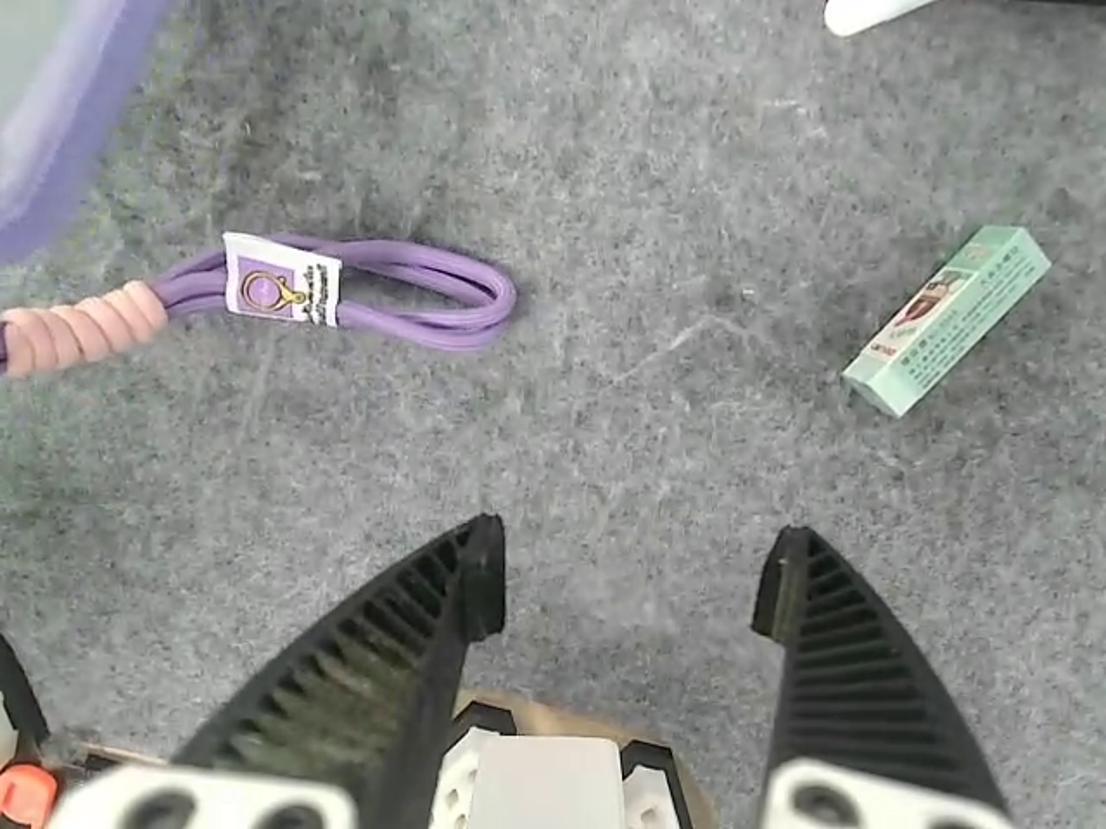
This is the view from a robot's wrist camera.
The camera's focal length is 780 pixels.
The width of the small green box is 0.9 inches.
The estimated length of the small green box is 2.4 inches.
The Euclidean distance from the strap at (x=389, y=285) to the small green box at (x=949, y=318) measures 6.3 inches.
